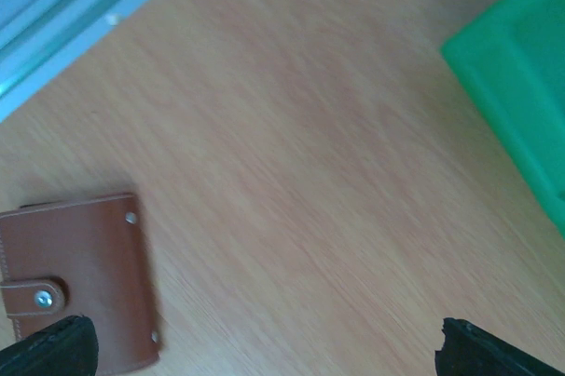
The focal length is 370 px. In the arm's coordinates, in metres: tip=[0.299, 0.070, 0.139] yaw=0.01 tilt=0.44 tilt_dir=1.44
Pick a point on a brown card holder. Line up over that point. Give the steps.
Brown card holder: at (73, 257)
Going straight down, the gripper lands at: (254, 260)
Error right in the picture ~ -0.103 m
Error up in the picture ~ 0.004 m
Picture right, in the arm's axes = (cos(yaw), sin(yaw)) = (cos(0.01), sin(0.01)) = (1.000, 0.010)
Picture up, in the arm's axes = (-sin(yaw), cos(yaw)) = (-0.010, 1.000)
Move = error right * picture right + error up * picture up = -0.103 * (1.000, 0.010) + 0.004 * (-0.010, 1.000) = (-0.103, 0.003) m
Target = tip + move = (0.299, 0.070) + (-0.103, 0.003) = (0.196, 0.073) m
Distance to move = sqrt((-0.103)**2 + 0.003**2) = 0.103 m
Lined up before the move (within 0.02 m)? 0.103 >= 0.02, so no
